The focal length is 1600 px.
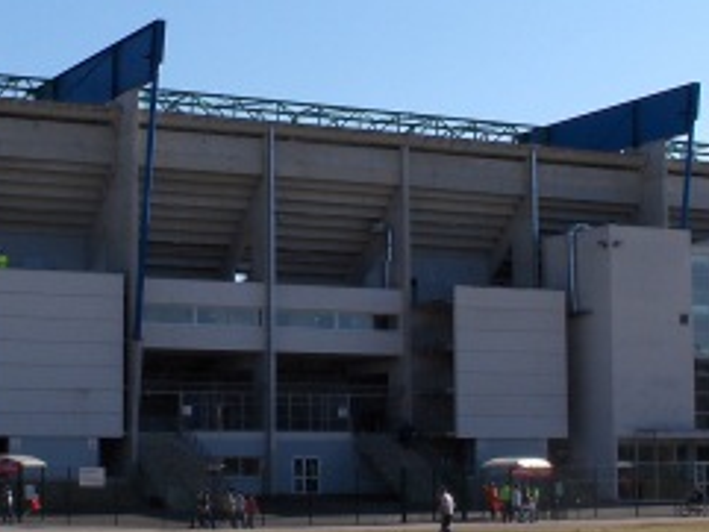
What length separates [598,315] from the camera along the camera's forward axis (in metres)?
74.1

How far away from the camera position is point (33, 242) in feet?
236

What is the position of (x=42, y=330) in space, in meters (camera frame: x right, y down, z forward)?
(-12.66, 2.62, 64.30)

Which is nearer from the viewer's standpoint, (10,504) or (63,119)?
(10,504)

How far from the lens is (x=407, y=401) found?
73.3 meters

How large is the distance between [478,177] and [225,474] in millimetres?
19684

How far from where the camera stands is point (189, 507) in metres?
60.9

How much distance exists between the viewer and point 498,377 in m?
72.4

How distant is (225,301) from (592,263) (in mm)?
17261

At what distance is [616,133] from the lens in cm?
8140

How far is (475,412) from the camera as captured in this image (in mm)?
72014

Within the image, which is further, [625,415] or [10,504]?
[625,415]

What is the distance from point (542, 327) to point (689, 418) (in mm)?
7996

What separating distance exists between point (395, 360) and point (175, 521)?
17.9 metres

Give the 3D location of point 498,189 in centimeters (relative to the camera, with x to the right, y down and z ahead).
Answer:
(680, -361, 7689)

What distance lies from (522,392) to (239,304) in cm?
1354

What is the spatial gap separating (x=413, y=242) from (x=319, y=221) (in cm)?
569

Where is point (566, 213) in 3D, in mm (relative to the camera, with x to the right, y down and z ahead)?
(10366, -2583, 79887)

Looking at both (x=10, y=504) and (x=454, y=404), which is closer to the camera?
(x=10, y=504)

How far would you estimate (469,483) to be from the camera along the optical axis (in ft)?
229

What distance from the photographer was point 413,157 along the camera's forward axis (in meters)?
74.4
